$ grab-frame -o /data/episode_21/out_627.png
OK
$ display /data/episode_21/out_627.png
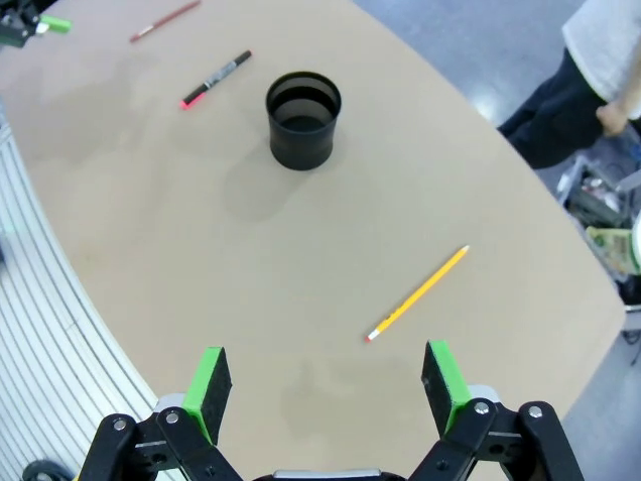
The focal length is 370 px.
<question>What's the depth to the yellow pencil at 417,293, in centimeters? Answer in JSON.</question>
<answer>{"answer_cm": 42.8}</answer>
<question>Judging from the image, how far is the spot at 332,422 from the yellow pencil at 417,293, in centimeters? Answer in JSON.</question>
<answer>{"answer_cm": 18.5}</answer>
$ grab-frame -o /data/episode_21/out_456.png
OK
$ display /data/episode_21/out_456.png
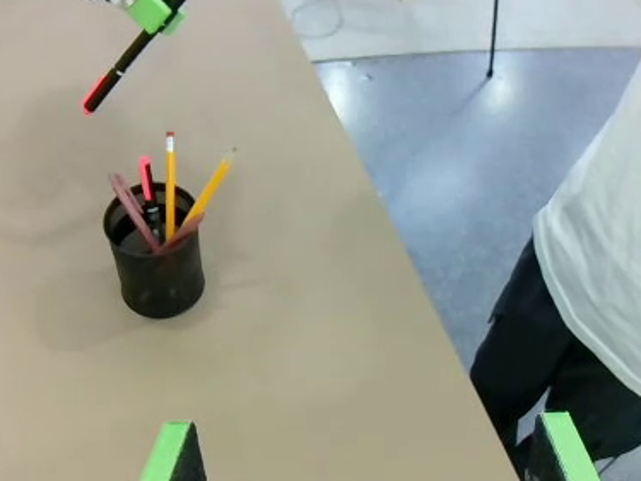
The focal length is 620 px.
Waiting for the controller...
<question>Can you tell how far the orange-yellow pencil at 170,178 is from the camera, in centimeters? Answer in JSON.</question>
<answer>{"answer_cm": 51.4}</answer>
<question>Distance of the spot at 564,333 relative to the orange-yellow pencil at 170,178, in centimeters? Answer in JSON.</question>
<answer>{"answer_cm": 56.2}</answer>
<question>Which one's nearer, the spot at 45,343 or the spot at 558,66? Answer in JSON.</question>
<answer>{"answer": "spot at 45,343"}</answer>
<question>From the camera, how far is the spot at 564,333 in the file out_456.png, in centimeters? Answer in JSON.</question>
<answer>{"answer_cm": 78.8}</answer>
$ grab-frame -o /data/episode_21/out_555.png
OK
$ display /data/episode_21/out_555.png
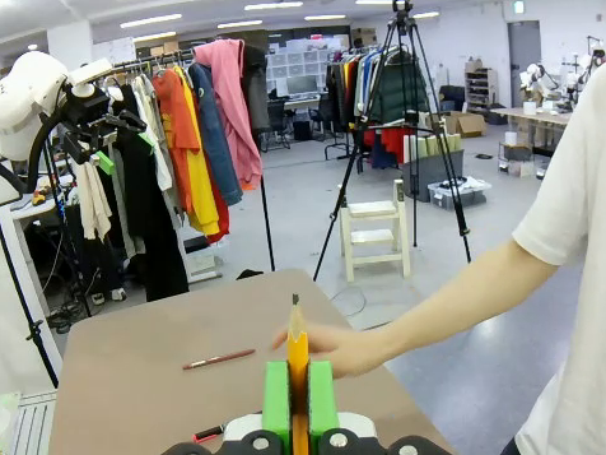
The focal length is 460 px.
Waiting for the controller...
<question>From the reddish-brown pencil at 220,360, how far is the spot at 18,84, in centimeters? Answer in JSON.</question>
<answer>{"answer_cm": 63.2}</answer>
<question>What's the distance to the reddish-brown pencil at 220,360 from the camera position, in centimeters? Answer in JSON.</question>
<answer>{"answer_cm": 83.9}</answer>
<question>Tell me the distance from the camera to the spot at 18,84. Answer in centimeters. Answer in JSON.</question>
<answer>{"answer_cm": 67.5}</answer>
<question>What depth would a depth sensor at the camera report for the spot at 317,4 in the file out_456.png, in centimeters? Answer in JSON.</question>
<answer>{"answer_cm": 269.7}</answer>
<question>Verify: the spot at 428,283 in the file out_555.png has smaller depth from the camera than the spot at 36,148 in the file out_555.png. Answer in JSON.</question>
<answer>{"answer": false}</answer>
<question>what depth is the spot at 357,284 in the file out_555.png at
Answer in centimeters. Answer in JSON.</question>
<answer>{"answer_cm": 297.0}</answer>
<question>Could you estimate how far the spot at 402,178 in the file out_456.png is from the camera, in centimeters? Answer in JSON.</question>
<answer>{"answer_cm": 204.0}</answer>
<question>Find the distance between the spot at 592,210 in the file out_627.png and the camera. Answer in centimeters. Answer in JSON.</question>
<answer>{"answer_cm": 125.2}</answer>
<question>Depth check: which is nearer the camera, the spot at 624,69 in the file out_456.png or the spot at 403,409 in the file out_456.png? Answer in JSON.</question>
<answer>{"answer": "spot at 403,409 in the file out_456.png"}</answer>
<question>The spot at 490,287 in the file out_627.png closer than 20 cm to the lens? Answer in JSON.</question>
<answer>{"answer": false}</answer>
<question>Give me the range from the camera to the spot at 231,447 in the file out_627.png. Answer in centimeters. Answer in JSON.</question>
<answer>{"answer_cm": 37.9}</answer>
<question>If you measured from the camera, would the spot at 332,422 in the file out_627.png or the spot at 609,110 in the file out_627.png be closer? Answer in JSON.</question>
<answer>{"answer": "spot at 332,422 in the file out_627.png"}</answer>
